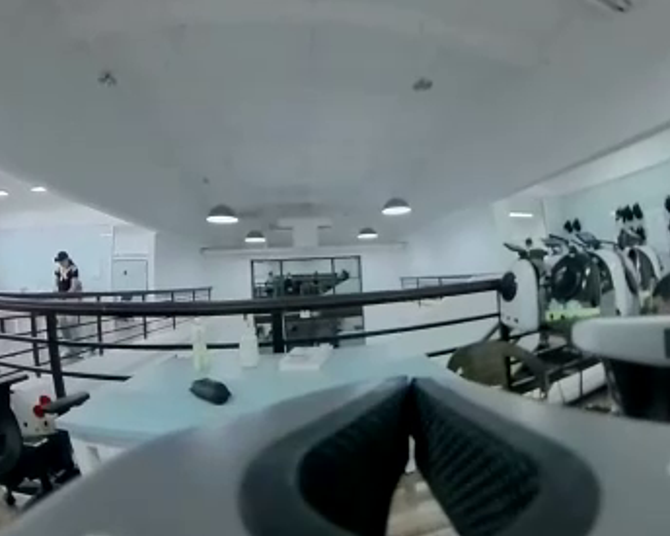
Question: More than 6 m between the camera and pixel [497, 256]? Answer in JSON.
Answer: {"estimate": false}

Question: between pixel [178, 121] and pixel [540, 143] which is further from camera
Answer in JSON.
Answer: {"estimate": "pixel [178, 121]"}

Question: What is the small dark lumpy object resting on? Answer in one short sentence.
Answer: It is resting on the pale blue tabletop.

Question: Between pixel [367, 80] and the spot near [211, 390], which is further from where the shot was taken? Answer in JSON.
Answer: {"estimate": "pixel [367, 80]"}

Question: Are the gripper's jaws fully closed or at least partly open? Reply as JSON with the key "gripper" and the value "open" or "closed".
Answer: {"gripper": "open"}

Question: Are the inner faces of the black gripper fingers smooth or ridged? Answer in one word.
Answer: Ridged

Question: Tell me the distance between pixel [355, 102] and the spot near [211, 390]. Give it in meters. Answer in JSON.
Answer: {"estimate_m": 4.09}

